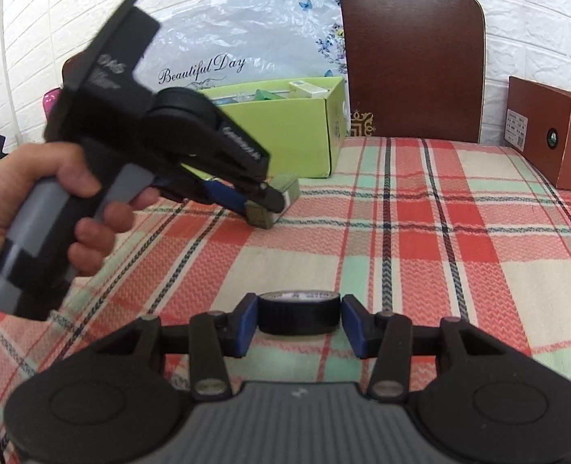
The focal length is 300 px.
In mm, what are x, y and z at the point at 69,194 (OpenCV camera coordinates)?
(-117, -19, 132)

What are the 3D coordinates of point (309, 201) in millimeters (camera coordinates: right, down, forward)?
(23, -30, 293)

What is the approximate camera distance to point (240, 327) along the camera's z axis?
0.101 meters

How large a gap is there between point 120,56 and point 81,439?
16.9 centimetres

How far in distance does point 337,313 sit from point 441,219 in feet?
0.537

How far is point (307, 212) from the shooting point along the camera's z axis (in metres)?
0.276

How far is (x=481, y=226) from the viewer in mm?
224

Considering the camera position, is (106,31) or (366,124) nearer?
(106,31)

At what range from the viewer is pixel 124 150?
5.96 inches

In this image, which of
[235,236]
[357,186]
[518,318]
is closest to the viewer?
[518,318]

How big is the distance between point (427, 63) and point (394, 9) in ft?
0.305

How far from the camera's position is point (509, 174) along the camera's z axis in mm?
280

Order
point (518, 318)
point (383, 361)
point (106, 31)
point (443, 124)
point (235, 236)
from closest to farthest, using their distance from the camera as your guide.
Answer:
point (383, 361), point (106, 31), point (518, 318), point (235, 236), point (443, 124)

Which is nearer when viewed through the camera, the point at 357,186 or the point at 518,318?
the point at 518,318

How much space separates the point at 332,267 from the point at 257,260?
0.057m

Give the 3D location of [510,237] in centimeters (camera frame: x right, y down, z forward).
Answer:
(19.2, 0.6, 20.7)

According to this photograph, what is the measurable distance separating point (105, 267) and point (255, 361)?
171 mm

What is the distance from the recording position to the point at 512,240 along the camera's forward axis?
203 millimetres

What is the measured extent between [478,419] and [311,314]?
8.7 centimetres

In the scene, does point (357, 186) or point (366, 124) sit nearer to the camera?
point (357, 186)

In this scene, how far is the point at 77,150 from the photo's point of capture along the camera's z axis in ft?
0.421

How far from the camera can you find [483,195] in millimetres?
258

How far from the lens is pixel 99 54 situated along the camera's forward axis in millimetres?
115
